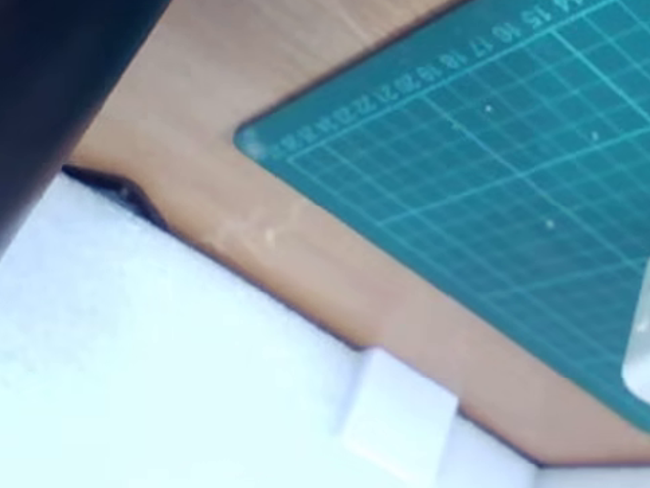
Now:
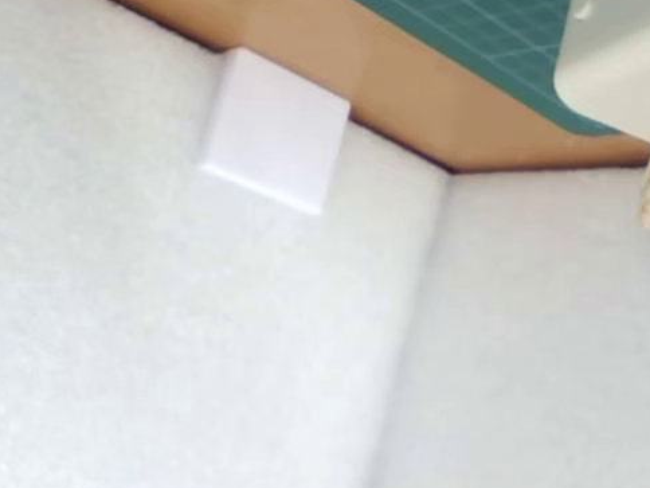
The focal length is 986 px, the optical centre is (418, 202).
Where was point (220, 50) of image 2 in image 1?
[360, 349]
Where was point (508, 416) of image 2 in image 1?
out of view
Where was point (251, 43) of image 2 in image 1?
[385, 344]
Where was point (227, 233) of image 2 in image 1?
out of view
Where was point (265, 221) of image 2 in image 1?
out of view
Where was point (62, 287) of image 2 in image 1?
out of view
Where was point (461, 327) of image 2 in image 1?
out of view
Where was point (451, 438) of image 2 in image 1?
out of view
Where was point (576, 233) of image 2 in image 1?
out of view
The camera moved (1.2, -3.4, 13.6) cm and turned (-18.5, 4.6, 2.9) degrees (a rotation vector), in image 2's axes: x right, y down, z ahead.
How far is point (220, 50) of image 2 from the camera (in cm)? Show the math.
Same point in image 1: (360, 349)
Lens distortion: small
With the camera's turn undone = (360, 349) rotated by (18.5, -4.6, -2.9) degrees = (278, 33)
Parallax in x = 278 − 220 = 58 px
Pixels from centre = 278 − 418 = -140 px
Depth = (focal length × move right − pixels from centre × move ahead) / parallax = (986 × 1.2 − (-140) × 13.6) / 58 = (1183.2 − (-1904)) / 58 = 3087.2 / 58 = 53.2 cm
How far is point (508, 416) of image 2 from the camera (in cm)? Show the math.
Same point in image 1: out of view, so can't triangulate
Depth ≈ 53.7 cm
